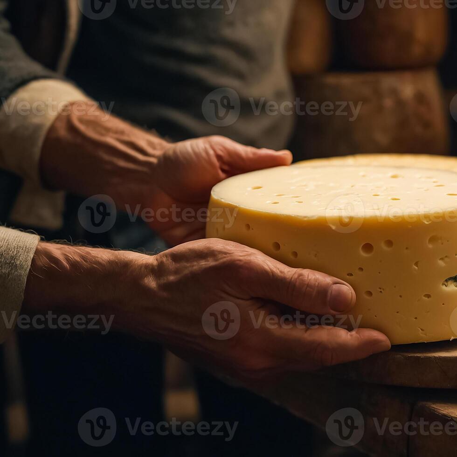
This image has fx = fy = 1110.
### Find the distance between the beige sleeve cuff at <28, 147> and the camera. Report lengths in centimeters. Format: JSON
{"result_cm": 100.6}

